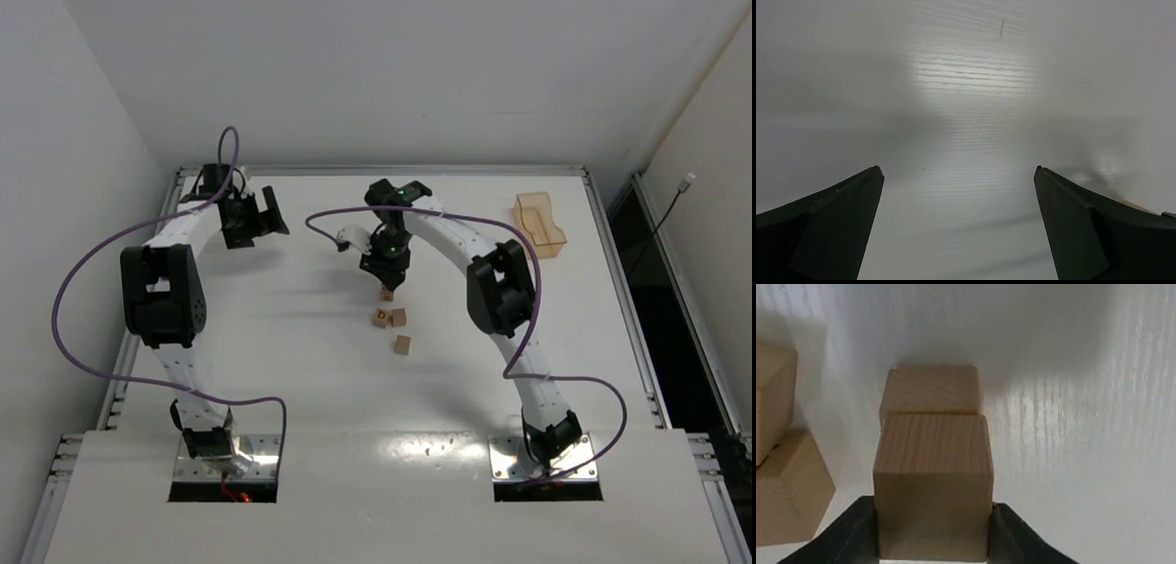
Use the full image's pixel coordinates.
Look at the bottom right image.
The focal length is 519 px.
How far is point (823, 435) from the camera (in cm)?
19.6
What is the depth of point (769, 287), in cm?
16.7
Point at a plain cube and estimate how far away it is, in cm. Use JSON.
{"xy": [931, 485], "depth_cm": 12.9}
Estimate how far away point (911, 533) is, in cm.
13.7
